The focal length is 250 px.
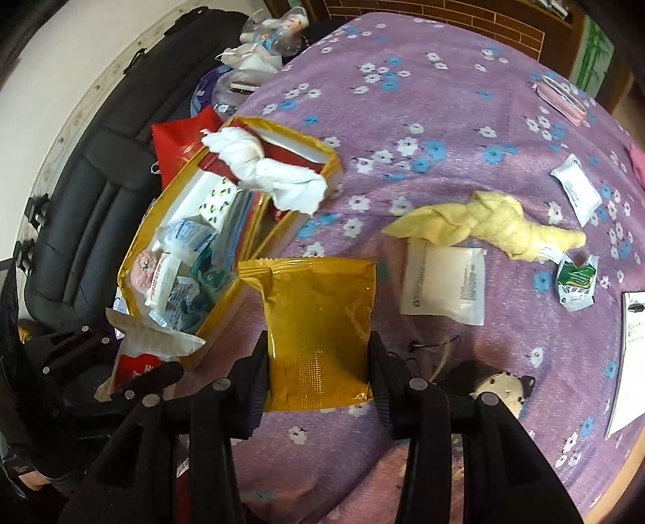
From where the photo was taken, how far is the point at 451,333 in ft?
0.622

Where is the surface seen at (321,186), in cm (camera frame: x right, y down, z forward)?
(0.2, -7.3, 20.0)

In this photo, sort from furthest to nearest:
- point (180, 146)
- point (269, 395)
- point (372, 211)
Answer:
point (180, 146) > point (372, 211) > point (269, 395)

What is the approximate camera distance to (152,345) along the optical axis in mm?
127

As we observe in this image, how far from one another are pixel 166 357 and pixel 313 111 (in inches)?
12.93

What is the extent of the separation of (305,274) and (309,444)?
192 millimetres

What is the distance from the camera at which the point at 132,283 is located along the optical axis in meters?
0.273

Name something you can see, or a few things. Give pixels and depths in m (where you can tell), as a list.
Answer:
- green-and-white packet (577, 282)
- knotted yellow towel (492, 225): 0.163 m
- gold foil pouch (318, 323): 0.104 m
- white sachet (442, 282): 0.197 m

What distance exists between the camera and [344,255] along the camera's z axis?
0.235 metres

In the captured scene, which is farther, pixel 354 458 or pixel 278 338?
pixel 354 458

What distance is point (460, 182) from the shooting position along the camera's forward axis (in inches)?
7.61

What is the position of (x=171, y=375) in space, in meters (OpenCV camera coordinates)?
(-0.104, 0.072, 0.141)

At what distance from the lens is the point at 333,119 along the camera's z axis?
0.276 metres

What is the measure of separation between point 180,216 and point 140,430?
1.042 feet

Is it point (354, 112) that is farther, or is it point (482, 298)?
point (354, 112)

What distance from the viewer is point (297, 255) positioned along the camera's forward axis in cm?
24.9

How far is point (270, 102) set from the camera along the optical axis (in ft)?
1.014

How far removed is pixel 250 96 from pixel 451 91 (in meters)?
0.313
